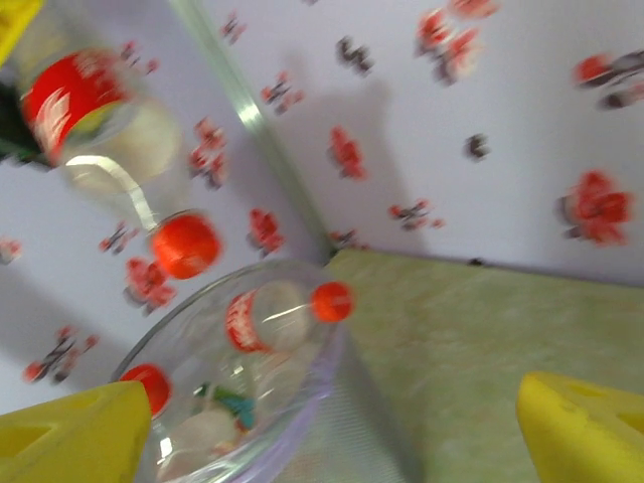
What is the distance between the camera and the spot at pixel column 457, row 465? 0.447 meters
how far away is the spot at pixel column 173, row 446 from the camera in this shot 0.262 meters
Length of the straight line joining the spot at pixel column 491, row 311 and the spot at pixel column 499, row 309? 0.012 meters
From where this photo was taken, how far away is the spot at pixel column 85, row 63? 0.200 meters
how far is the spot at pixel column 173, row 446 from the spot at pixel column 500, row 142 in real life 0.518 meters
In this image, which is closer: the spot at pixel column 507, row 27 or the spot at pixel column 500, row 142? the spot at pixel column 507, row 27
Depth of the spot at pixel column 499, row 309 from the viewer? 0.596 meters
